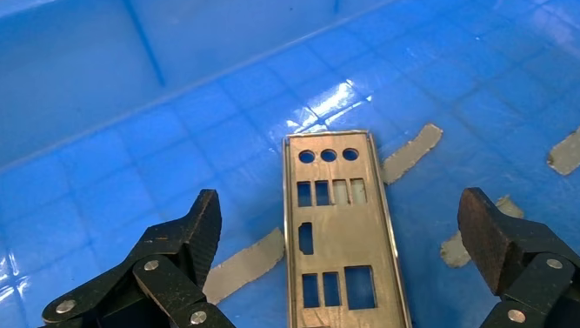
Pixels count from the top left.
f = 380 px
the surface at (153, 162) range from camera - 21.5 cm
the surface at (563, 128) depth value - 21.1 cm
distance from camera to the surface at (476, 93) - 23.0 cm
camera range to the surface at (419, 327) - 15.8 cm
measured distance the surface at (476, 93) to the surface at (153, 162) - 19.7 cm
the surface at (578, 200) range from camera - 18.5 cm
